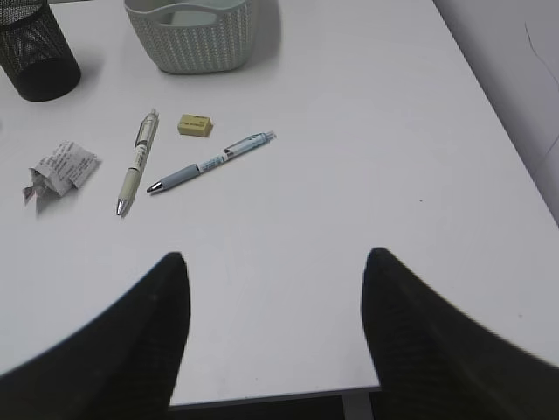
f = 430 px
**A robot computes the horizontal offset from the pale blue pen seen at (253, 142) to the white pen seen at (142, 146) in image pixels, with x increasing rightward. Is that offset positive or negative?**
negative

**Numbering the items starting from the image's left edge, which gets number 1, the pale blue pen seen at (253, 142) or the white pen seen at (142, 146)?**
the white pen

